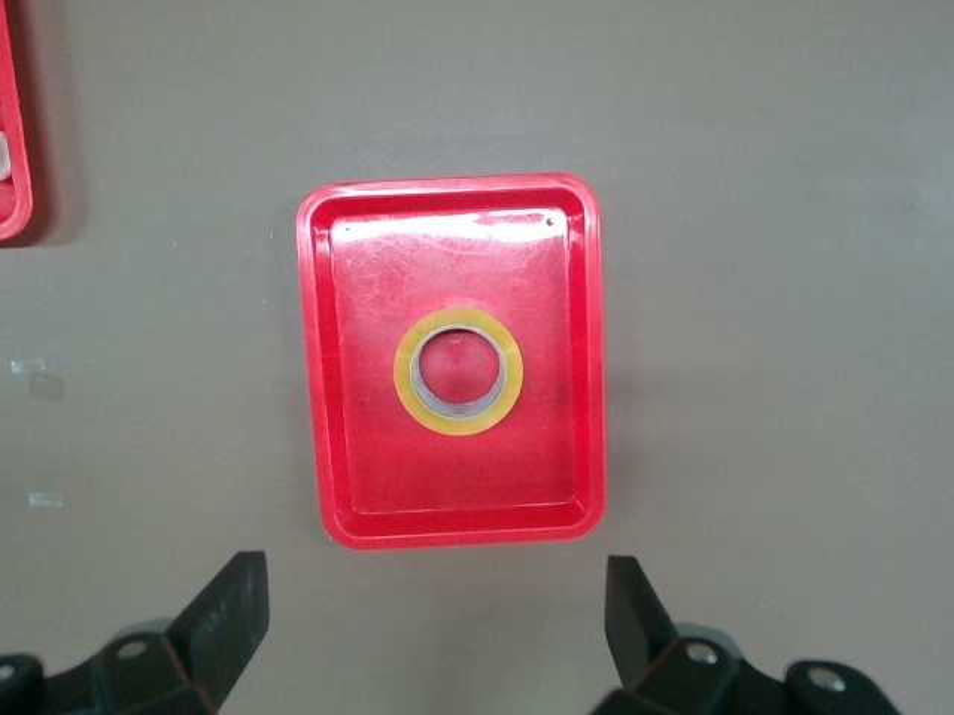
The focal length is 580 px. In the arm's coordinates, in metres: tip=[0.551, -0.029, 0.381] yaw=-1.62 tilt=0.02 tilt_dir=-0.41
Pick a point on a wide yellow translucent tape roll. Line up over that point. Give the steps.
Wide yellow translucent tape roll: at (449, 417)
Where the gripper would land: (462, 383)
Gap right in the image: about -0.011 m
Gap up in the image: about -0.024 m
Image right, in the arm's axes = (cos(yaw), sin(yaw)) = (cos(-1.62), sin(-1.62)) = (-0.049, -0.999)
Image up, in the arm's axes = (-sin(yaw), cos(yaw)) = (0.999, -0.049)
Move = gap right * image right + gap up * image up = -0.011 * (-0.049, -0.999) + (-0.024) * (0.999, -0.049) = (-0.023, 0.012) m
Goal = tip + move = (0.551, -0.029) + (-0.023, 0.012) = (0.528, -0.017) m
Length of the move = sqrt((-0.023)^2 + 0.012^2) = 0.026 m
Lined up already (within 0.02 m)? 0.026 >= 0.02, so no
